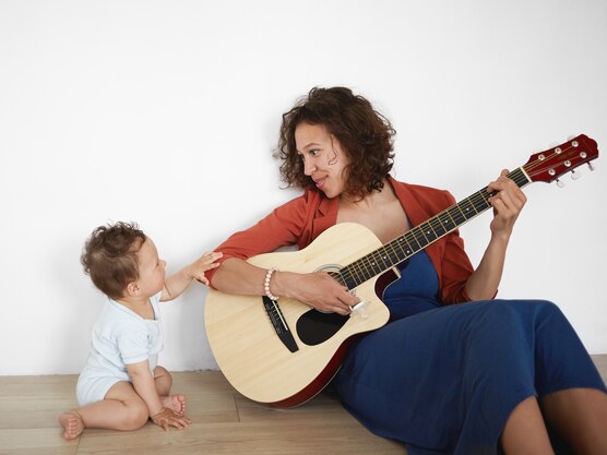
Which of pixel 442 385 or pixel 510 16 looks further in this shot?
pixel 510 16

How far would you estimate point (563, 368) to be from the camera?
153 cm

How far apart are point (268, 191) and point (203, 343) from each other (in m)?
0.60

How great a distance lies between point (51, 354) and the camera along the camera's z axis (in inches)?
91.6

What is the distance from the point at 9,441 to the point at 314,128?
50.7 inches

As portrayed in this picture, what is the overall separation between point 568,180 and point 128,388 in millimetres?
1792

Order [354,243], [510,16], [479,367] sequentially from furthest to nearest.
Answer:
[510,16], [354,243], [479,367]

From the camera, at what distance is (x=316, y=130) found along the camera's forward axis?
217cm

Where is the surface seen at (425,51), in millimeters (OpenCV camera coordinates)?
(452, -652, 2463)

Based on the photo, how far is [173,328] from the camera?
240 centimetres

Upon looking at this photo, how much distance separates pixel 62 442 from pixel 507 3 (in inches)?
84.1

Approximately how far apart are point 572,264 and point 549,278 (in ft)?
0.37

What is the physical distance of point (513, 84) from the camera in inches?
101

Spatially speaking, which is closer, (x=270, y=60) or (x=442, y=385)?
(x=442, y=385)

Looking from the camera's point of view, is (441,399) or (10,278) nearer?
(441,399)

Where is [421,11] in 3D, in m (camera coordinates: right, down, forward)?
(0.44, -0.80, 2.44)

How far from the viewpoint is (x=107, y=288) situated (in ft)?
6.39

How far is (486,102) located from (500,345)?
1.33m

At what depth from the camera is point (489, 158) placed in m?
2.56

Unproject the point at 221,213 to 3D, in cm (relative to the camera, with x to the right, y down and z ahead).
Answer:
(-30, -5, 239)

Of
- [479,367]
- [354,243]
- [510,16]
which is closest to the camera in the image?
[479,367]

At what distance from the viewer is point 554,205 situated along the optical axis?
104 inches

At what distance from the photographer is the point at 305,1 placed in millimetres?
2350
